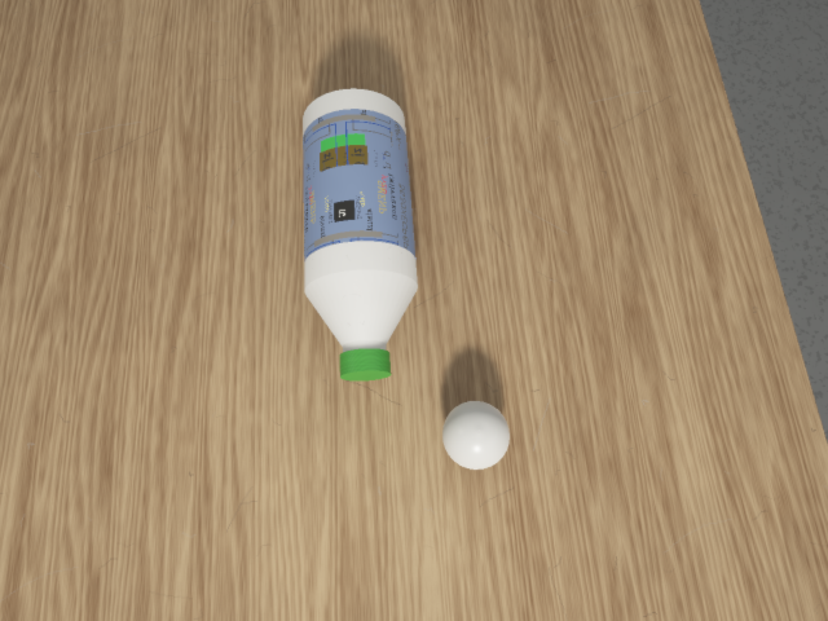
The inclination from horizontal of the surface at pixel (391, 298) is 53°.
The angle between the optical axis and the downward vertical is 18°.
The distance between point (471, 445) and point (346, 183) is 17 cm.
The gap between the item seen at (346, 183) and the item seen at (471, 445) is 4 cm.
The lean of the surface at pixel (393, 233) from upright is 49°.
